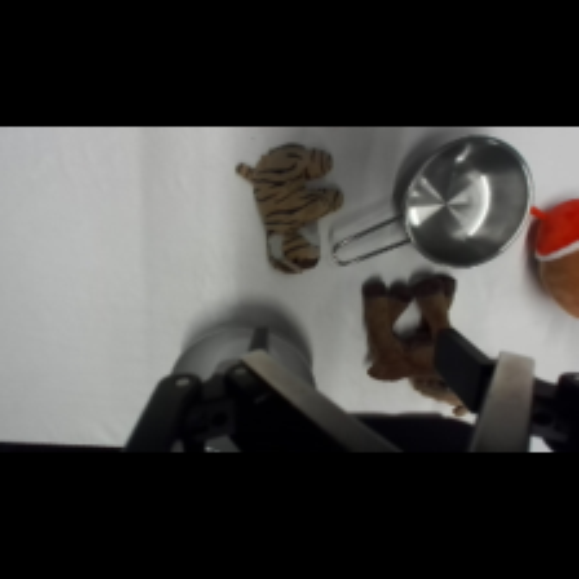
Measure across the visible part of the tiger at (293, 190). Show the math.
Real size ≈ 11.9 cm
Edge pixels: (278, 149), (318, 258)
Size in the image = √((318 - 278)² + (258 - 149)²) = 116 px
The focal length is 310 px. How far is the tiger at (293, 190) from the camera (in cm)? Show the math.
Distance from the camera = focal length · real size / size in the image = 310 · 11.9 / 116 = 31.8 cm
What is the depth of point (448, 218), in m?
0.384
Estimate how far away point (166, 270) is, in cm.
39.8
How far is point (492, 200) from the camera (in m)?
0.372
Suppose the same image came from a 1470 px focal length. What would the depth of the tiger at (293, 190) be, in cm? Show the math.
Distance from the camera = focal length · real size / size in the image = 1470 · 11.9 / 116 = 150.8 cm
